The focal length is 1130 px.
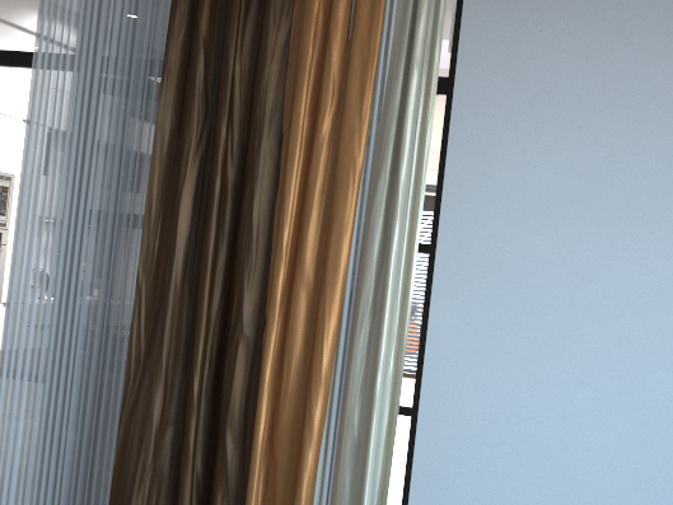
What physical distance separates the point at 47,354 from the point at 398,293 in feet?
3.87

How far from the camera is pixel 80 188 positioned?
3632 mm

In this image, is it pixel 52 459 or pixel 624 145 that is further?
pixel 52 459

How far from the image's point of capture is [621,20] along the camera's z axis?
3.14 meters

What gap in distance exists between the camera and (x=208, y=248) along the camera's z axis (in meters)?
3.32

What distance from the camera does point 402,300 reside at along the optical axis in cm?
325

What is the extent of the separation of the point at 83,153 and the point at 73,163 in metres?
0.05

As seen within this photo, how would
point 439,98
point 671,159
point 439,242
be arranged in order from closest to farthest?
point 671,159 → point 439,242 → point 439,98

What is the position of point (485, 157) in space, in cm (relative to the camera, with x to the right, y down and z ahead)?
(43, -28, 325)

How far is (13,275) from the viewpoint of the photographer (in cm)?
366

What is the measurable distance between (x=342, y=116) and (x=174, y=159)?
522 mm

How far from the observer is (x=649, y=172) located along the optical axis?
3101mm

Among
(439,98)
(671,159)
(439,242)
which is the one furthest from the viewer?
(439,98)

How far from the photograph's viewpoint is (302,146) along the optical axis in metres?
3.35

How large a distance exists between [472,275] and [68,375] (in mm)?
1320

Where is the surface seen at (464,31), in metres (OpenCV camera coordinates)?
(0.38, -0.64, 3.29)

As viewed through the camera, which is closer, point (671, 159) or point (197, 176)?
point (671, 159)

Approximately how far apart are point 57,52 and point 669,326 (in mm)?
2084

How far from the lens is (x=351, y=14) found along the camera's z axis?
3.33 m

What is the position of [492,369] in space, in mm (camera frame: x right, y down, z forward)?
(449, 336, 3213)

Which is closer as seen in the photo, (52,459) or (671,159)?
(671,159)

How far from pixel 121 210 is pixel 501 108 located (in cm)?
122

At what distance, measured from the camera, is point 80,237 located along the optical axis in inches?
142
